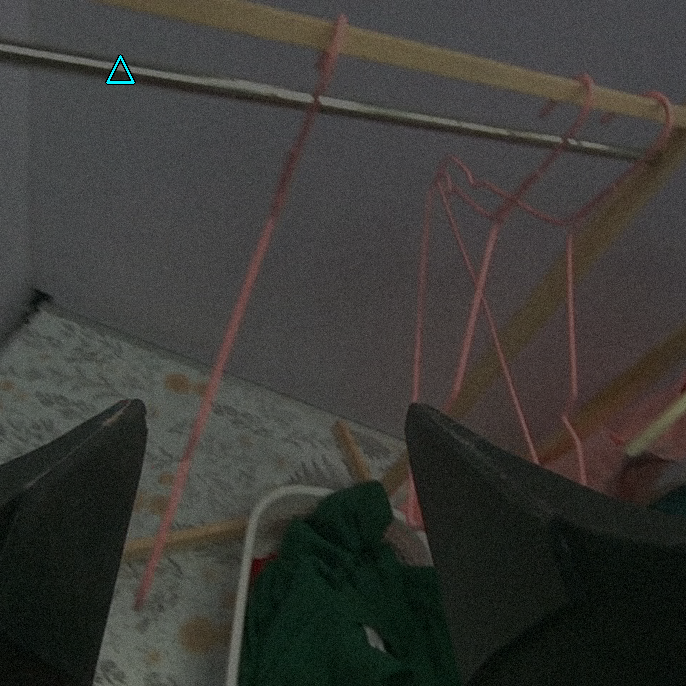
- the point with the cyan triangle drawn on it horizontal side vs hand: left
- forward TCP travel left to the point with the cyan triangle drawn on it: 16.1 cm
